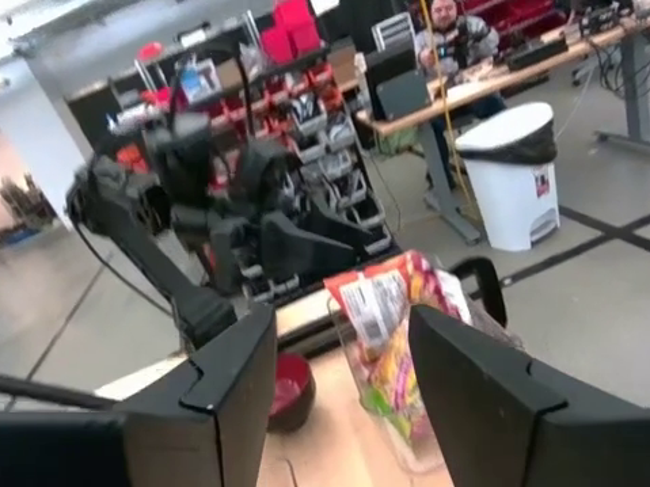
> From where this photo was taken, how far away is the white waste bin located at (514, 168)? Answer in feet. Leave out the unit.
6.3
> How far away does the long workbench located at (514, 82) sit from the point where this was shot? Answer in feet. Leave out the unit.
6.5
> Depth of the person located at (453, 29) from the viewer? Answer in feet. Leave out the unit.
8.5
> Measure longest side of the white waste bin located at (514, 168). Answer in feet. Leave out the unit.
2.0
